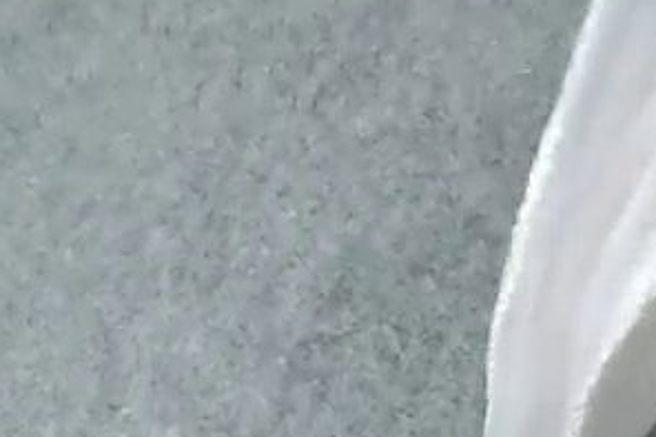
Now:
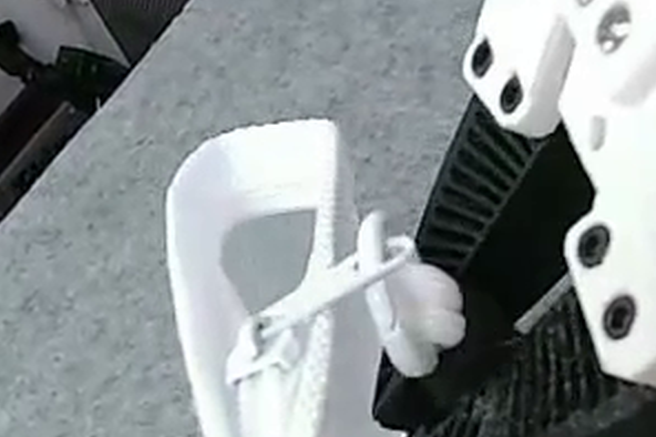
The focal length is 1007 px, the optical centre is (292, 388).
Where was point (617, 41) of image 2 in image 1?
out of view
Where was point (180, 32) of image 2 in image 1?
out of view
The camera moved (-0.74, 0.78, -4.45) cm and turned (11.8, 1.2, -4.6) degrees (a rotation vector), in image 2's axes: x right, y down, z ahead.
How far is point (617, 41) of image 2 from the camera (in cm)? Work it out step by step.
In image 1: out of view, so can't triangulate
Estimated depth ≈ 13.3 cm
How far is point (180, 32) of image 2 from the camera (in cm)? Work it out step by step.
In image 1: out of view, so can't triangulate
Estimated depth ≈ 60.4 cm
